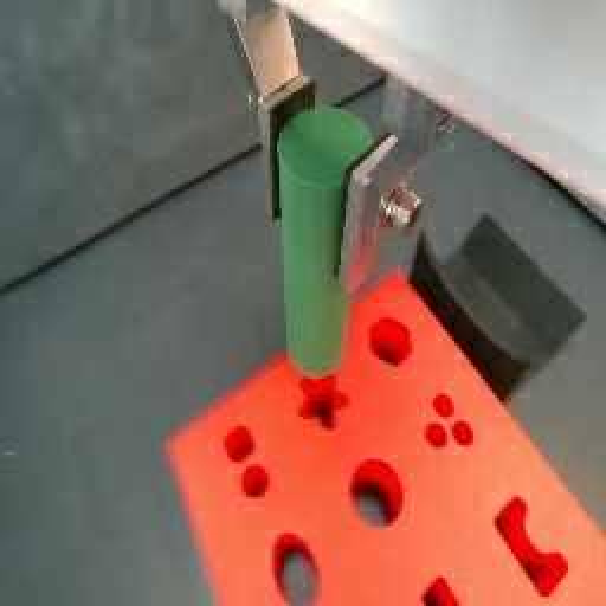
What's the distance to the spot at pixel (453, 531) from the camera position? 24.5 centimetres.
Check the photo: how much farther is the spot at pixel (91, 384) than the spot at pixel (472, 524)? 11.4 centimetres.
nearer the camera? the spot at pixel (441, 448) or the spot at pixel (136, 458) The spot at pixel (441, 448).
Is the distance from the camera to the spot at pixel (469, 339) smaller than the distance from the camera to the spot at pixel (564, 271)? Yep.
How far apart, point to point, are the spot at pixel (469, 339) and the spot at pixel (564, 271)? 16.2 centimetres.
